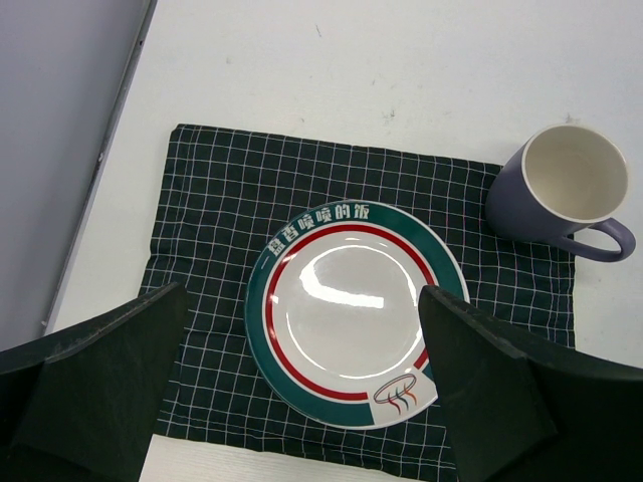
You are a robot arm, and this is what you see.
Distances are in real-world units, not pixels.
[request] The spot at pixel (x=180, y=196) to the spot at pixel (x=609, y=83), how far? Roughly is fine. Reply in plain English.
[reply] I'd say 468 mm.
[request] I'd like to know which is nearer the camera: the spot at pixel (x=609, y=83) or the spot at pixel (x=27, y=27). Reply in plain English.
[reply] Should be the spot at pixel (x=27, y=27).
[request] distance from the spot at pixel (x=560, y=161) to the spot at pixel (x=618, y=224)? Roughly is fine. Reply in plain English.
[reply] Around 66 mm, point to point.
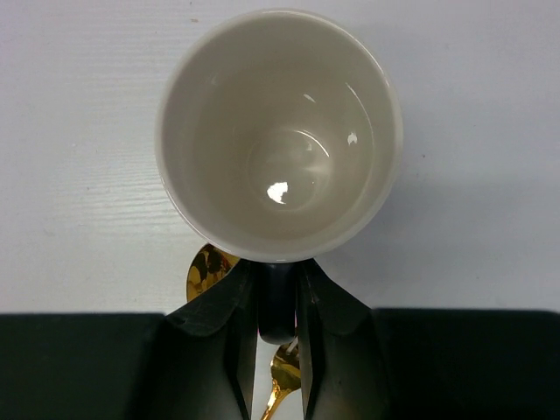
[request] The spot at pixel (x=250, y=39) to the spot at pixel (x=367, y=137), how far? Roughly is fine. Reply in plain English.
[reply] I'd say 54 mm.
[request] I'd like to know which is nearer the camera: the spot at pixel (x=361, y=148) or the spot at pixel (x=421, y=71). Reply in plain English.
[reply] Should be the spot at pixel (x=361, y=148).
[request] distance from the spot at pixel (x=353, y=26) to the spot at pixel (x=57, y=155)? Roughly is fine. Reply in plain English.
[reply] Around 203 mm, point to point.
